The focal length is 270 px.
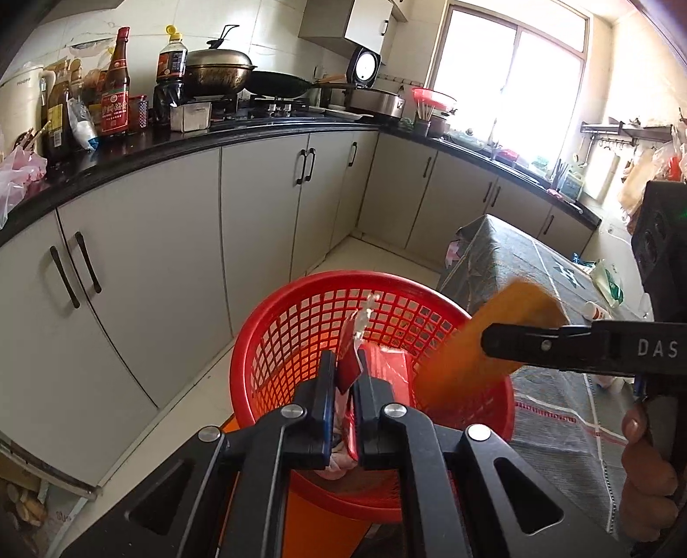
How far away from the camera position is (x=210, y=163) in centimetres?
51.7

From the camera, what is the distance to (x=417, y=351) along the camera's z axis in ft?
0.846

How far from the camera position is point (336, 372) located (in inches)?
4.15

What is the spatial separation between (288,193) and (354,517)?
3.007 feet

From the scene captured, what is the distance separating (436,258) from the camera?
1.634 metres

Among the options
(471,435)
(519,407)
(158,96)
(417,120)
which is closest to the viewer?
(471,435)

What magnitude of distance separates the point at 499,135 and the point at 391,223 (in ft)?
3.640

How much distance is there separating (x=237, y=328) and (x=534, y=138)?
223.4cm

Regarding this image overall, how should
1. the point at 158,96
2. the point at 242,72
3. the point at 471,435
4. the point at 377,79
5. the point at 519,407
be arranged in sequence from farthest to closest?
the point at 377,79, the point at 242,72, the point at 158,96, the point at 519,407, the point at 471,435

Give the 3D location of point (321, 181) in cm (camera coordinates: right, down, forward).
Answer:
(-9.1, -40.5, 106.4)

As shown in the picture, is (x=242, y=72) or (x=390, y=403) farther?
(x=242, y=72)

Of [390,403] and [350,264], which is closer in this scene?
[390,403]

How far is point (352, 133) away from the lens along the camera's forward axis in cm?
110.7

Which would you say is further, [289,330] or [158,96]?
[158,96]

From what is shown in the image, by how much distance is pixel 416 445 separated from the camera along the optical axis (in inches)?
2.39

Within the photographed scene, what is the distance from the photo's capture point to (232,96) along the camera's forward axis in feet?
2.148

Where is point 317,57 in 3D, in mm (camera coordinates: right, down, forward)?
(-171, -1447, 1305)

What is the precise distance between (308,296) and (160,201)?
0.433m

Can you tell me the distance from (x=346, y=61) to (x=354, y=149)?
1.021 meters

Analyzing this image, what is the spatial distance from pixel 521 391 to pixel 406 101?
6.329ft

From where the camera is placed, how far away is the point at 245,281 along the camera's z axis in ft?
2.863

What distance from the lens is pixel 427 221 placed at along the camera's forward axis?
5.087 feet

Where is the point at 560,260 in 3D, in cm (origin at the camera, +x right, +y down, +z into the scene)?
(51.8, -5.0, 48.8)
